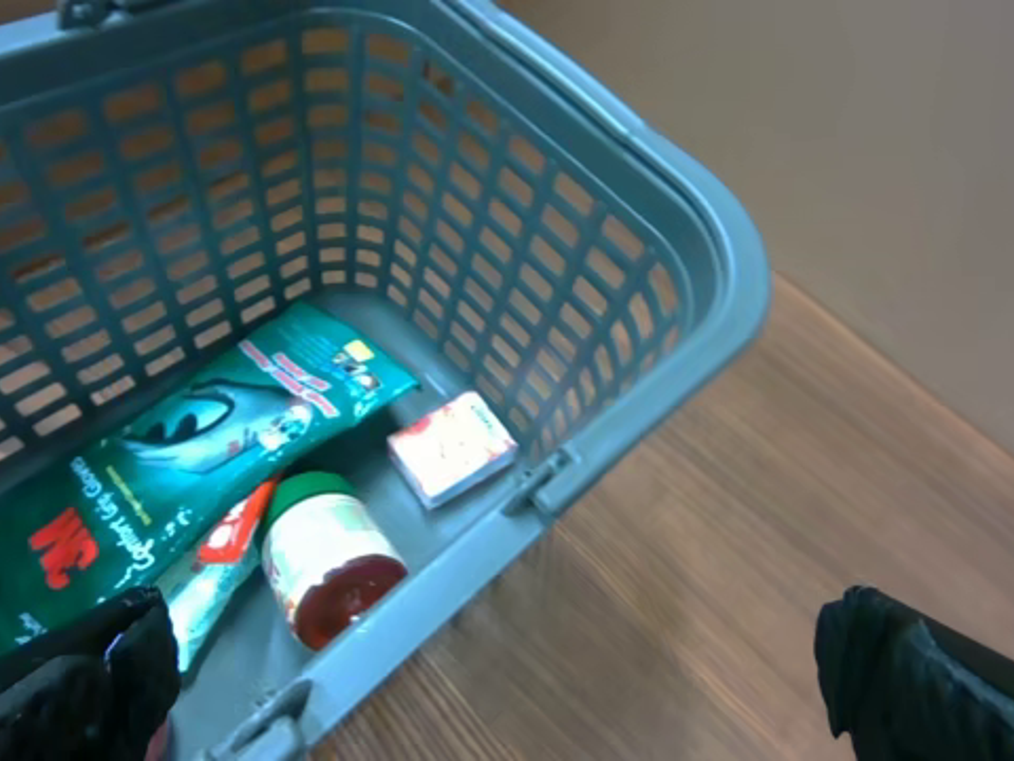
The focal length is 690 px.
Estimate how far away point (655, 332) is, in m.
0.33
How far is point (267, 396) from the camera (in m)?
0.44
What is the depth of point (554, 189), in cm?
34.6
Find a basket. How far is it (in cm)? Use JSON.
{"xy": [193, 165], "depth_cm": 37.2}
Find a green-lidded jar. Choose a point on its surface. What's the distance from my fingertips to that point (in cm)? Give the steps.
Where the fingertips would meet: pixel (500, 624), depth ≈ 9.5 cm
Green-lidded jar: pixel (332, 563), depth ≈ 34.1 cm
Forward = object depth − fingertip depth = 34.1 − 9.5 = 24.6 cm
Right of the fingertips ≈ -8.6 cm
Down from the fingertips ≈ 5.7 cm
Straight-line distance = √(forward² + right² + down²) = √(24.6² + (-8.6)² + 5.7²) = 26.7 cm
